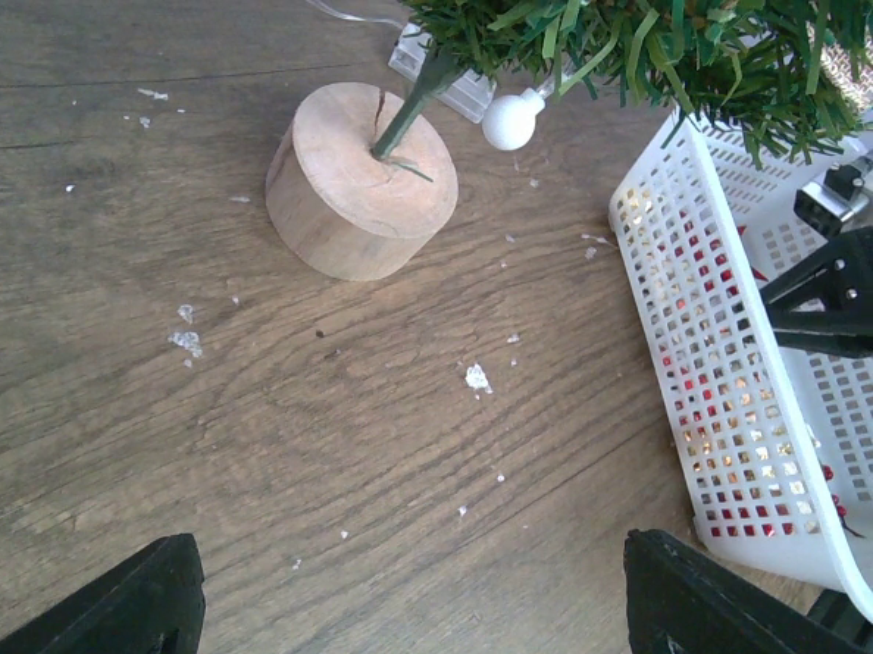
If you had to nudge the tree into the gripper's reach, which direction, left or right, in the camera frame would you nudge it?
left

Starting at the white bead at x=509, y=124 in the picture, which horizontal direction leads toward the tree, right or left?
right

